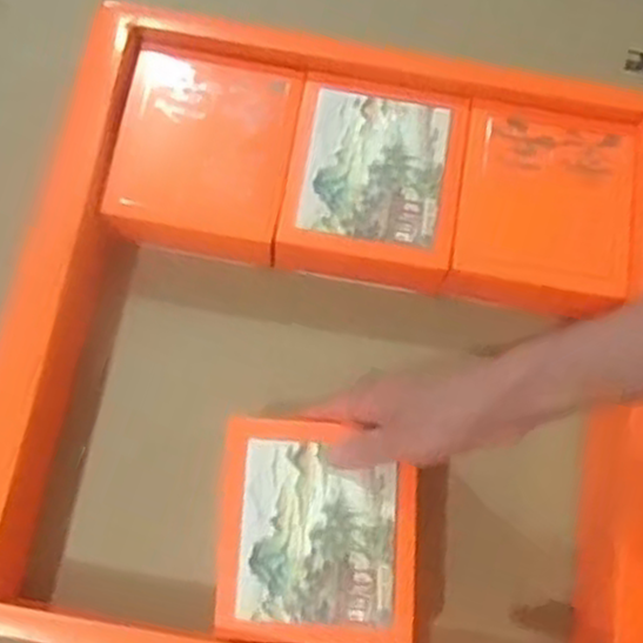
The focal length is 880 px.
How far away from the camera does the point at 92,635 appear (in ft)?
1.533

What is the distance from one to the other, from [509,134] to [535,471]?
0.733 feet

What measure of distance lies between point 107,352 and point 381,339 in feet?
0.605

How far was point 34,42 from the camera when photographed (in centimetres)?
69.1

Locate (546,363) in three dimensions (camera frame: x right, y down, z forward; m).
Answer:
(0.112, 0.021, 0.437)

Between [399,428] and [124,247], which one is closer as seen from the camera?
[399,428]

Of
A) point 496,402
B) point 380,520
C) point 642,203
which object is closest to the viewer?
point 496,402

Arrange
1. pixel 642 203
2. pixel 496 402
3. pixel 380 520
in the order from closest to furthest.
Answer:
pixel 496 402 → pixel 380 520 → pixel 642 203

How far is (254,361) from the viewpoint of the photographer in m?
0.599

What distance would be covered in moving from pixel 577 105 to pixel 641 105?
0.042 meters

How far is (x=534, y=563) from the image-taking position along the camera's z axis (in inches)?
21.97

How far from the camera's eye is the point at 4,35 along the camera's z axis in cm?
68.6

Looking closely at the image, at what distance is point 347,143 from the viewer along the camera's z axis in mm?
581

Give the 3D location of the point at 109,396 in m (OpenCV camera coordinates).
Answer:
(-0.139, 0.050, 0.574)

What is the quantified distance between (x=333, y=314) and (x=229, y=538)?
0.175m

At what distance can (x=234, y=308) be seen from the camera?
599 millimetres

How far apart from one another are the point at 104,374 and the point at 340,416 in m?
0.166

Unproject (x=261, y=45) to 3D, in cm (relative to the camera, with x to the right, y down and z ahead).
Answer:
(-4.0, -18.3, 58.8)

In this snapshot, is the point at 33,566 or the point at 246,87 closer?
the point at 33,566

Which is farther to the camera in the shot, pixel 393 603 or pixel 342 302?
pixel 342 302

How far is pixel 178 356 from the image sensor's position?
1.934ft

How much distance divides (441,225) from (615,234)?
0.112 meters

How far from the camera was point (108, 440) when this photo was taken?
56.8 cm
